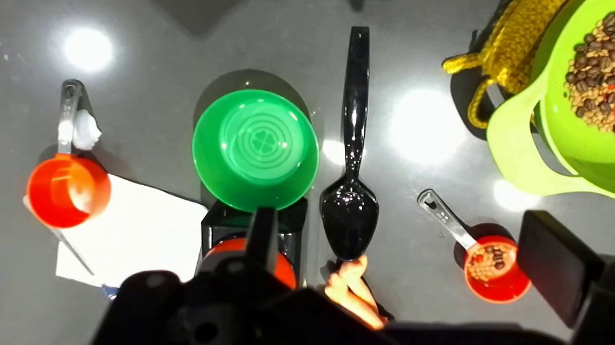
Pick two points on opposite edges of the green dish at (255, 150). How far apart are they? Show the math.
True size ≈ 11.9 cm
Opposite edges: (193, 156), (317, 143)
Size in the image = √((317 - 193)² + (156 - 143)²) = 125 px
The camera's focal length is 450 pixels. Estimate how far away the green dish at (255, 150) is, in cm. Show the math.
Depth = focal length · true size / size in the image = 450 · 11.9 / 125 = 42.8 cm
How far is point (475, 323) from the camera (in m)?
0.515
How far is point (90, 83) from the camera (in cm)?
46.0
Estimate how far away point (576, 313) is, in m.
0.128
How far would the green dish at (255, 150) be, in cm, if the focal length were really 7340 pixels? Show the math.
Depth = focal length · true size / size in the image = 7340 · 11.9 / 125 = 698.8 cm
